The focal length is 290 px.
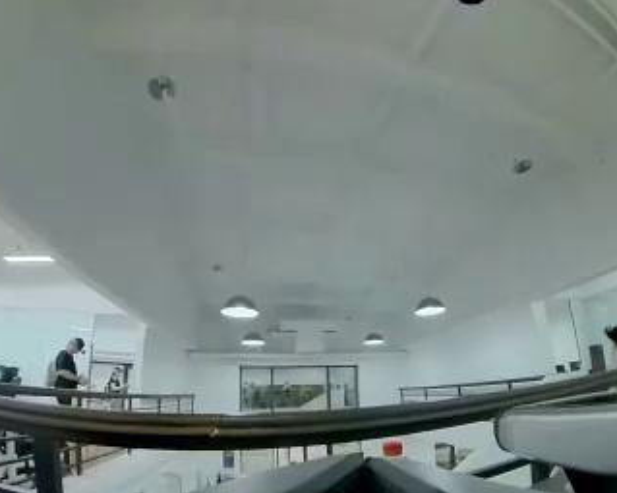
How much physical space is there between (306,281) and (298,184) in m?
2.636

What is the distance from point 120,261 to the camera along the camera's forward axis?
3.477m

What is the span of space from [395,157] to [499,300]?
3163 mm

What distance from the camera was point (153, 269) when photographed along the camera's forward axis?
14.219 feet

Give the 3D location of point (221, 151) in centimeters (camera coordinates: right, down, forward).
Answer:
(-100.4, -109.0, 343.7)

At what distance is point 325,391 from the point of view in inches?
243.38

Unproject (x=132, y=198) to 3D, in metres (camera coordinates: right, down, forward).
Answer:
(-2.099, -0.623, 3.456)

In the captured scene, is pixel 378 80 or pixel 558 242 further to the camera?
pixel 558 242

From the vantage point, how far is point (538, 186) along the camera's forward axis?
3.347 m

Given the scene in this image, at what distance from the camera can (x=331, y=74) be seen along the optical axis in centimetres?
256.7

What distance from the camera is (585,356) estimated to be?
3.623 m

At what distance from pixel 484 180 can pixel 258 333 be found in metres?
5.582

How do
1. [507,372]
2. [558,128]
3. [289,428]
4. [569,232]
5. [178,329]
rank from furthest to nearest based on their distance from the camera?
1. [178,329]
2. [507,372]
3. [569,232]
4. [558,128]
5. [289,428]

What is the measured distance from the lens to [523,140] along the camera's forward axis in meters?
2.791

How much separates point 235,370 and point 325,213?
443.8cm

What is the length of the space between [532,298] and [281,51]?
471.5 centimetres

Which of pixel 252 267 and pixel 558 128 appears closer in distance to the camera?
pixel 558 128

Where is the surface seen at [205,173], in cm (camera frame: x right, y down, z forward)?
(-127.1, -92.0, 372.1)

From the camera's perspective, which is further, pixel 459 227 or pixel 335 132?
pixel 459 227

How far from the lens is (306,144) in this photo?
130.72 inches

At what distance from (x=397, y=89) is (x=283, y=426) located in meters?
2.915

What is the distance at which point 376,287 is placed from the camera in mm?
6191

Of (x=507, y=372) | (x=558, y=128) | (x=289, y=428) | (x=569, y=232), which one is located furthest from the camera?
(x=507, y=372)
